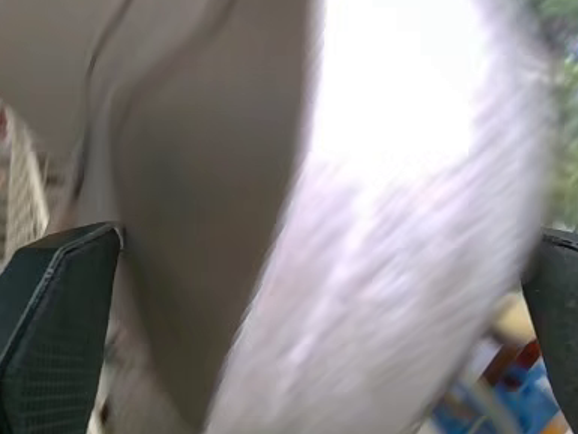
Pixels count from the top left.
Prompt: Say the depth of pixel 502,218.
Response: 8.0 cm.

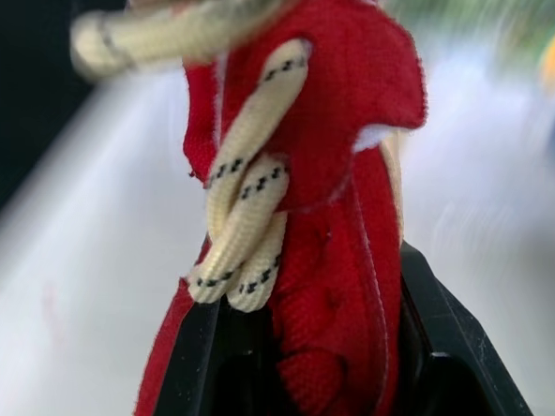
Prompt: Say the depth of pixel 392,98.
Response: 6.0 cm.

